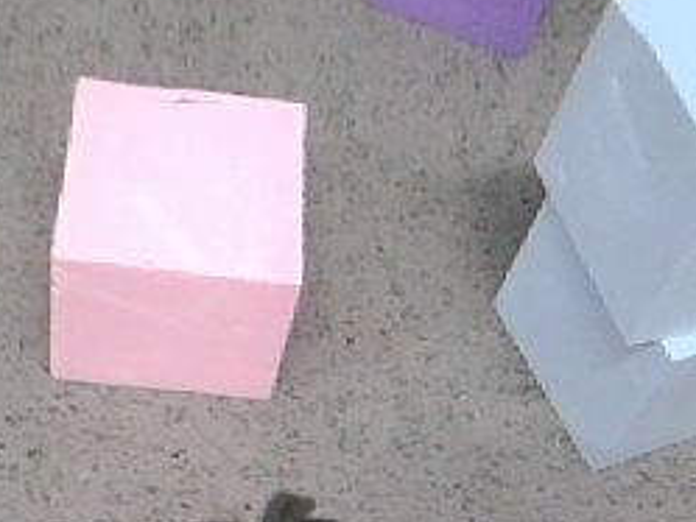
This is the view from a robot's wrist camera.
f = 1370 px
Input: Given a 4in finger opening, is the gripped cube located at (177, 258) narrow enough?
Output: yes
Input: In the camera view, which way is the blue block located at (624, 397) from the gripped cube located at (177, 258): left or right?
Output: right
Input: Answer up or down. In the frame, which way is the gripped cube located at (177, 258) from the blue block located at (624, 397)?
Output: up
